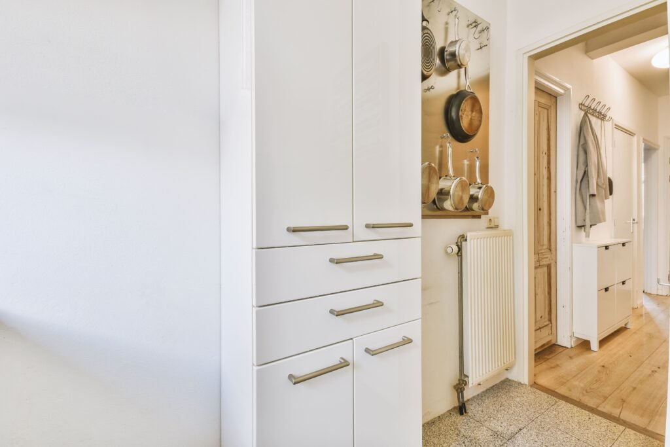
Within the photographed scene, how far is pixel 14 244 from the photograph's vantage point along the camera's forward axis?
3.13 feet

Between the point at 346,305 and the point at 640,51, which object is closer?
the point at 346,305

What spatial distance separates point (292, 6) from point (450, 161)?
1248mm

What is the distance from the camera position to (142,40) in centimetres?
112

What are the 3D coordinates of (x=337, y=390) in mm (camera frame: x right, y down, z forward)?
(10, 572, 1115)

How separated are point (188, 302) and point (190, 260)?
158mm

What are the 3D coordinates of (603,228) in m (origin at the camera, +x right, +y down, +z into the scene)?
(2.82, 0.05, 3.41)

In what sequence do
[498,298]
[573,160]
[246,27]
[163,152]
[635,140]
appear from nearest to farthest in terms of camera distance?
[246,27] < [163,152] < [498,298] < [573,160] < [635,140]

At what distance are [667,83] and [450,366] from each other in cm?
529

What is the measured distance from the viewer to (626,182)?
3971 mm

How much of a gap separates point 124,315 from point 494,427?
1887 mm

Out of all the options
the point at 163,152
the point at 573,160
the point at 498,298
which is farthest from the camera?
the point at 573,160

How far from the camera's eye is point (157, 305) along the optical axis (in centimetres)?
116

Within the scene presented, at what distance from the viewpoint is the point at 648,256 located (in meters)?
4.77

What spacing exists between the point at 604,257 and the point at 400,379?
105 inches

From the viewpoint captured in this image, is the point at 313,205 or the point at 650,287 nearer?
the point at 313,205

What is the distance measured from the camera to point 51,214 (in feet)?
3.26

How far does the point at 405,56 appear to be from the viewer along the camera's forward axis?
131 centimetres

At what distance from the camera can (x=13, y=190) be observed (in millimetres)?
947

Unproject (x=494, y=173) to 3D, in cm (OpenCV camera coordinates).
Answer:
(109, -34, 222)

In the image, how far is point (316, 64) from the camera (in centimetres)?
106

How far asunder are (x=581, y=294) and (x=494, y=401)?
1.55 meters

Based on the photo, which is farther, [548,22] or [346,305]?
[548,22]
